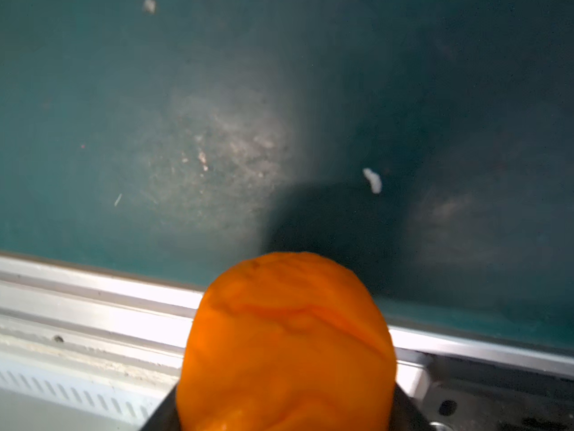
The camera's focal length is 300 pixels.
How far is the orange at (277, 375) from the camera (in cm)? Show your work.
Physical size ≈ 5.6 cm
Endpoints: (183, 361), (392, 394)
Size in the image = sqrt((392 - 183)^2 + (394 - 361)^2) = 212 px
Depth = focal length * physical size / size in the image = 300 * 5.6 / 212 = 7.9 cm
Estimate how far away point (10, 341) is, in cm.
20.7
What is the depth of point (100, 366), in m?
0.195
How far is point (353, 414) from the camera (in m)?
0.073
